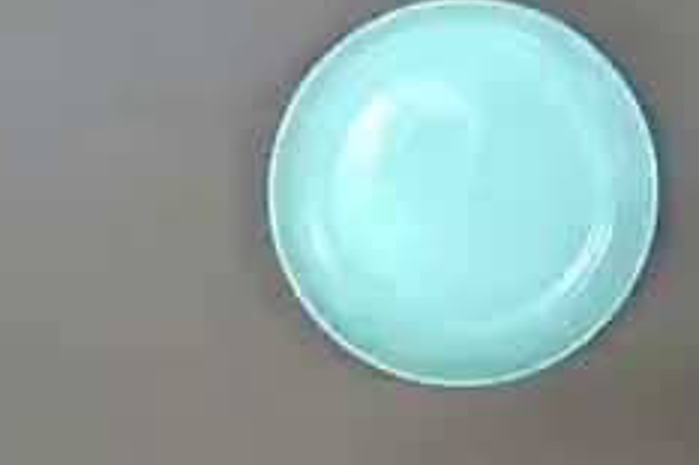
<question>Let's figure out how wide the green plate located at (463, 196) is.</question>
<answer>~19.9 cm</answer>
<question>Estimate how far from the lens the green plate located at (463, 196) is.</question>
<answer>~61.2 cm</answer>
